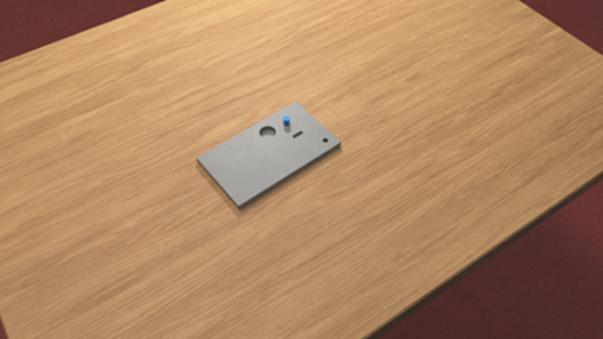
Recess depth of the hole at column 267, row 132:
8 mm
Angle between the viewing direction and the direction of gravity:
38°
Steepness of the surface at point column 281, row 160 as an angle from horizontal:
0°
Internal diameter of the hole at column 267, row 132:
20 mm
